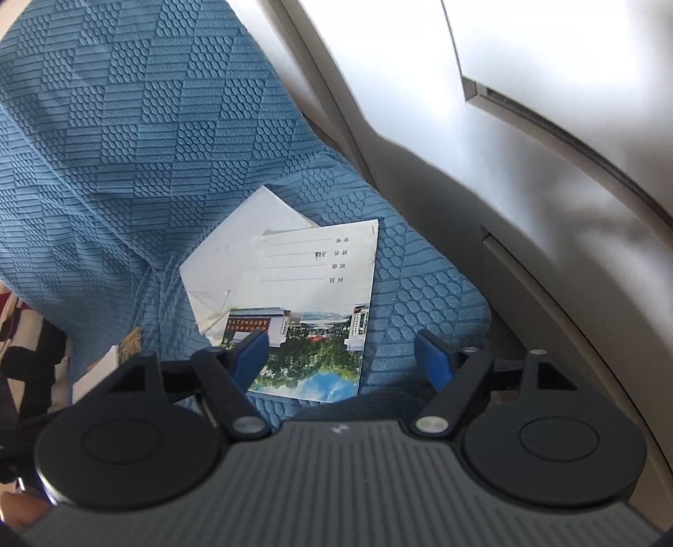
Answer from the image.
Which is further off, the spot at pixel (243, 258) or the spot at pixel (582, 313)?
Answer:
The spot at pixel (243, 258) is deeper.
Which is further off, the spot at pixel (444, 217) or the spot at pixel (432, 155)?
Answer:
The spot at pixel (444, 217) is deeper.
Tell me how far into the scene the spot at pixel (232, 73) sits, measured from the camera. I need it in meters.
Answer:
I'd estimate 0.326 m.
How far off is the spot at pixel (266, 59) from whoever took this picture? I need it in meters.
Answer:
It's roughly 0.341 m from the lens.
